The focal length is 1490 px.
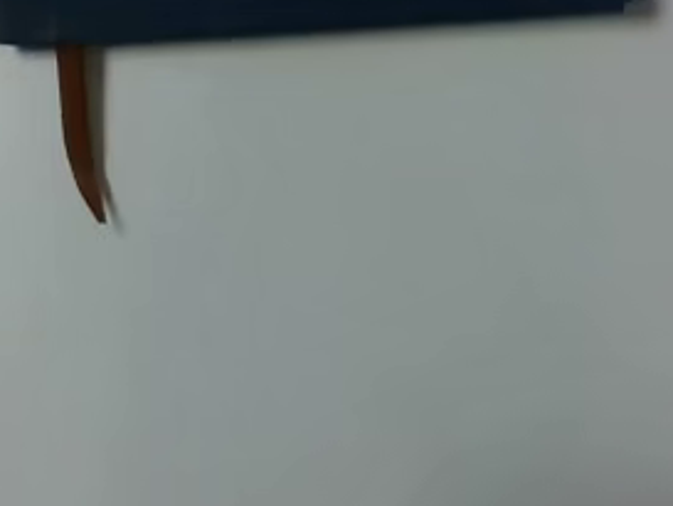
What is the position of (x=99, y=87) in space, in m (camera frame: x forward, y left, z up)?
(0.371, 0.059, 0.041)

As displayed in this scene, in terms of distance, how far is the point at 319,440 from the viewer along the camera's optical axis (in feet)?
1.24

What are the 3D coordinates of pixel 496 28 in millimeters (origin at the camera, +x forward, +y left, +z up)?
(375, -40, 56)

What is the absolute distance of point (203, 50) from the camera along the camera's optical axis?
372 mm

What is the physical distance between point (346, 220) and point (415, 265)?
2.1 cm

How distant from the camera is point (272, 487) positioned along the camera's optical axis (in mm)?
377

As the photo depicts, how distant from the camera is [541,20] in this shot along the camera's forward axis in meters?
0.37

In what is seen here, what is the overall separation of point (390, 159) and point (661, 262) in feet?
0.24

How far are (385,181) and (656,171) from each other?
69 millimetres

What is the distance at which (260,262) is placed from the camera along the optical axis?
1.229ft

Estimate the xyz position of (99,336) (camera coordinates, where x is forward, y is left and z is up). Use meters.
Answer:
(0.374, 0.059, -0.021)

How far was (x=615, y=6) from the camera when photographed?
35.8cm

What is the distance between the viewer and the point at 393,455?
0.38 meters

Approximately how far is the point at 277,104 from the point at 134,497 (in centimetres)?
10.5

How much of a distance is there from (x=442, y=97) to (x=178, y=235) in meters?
0.07

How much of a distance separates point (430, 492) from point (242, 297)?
68 millimetres

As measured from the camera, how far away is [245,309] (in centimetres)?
37.5

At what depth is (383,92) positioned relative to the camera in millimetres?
374
